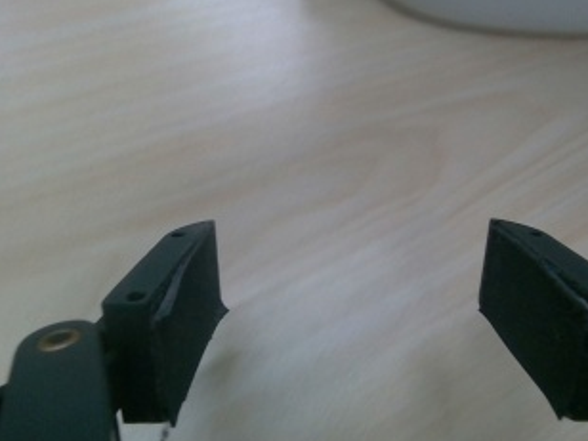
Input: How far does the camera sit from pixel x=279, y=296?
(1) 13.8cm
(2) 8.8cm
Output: (1) 13.8cm
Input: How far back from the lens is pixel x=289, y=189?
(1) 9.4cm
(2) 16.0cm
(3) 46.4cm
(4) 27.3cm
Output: (2) 16.0cm
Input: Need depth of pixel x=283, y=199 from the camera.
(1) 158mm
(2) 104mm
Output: (1) 158mm
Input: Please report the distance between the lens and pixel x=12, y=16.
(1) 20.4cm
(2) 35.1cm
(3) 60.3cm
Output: (1) 20.4cm
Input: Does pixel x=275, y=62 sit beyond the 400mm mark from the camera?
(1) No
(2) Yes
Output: (1) No
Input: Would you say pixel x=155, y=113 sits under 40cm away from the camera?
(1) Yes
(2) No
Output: (1) Yes
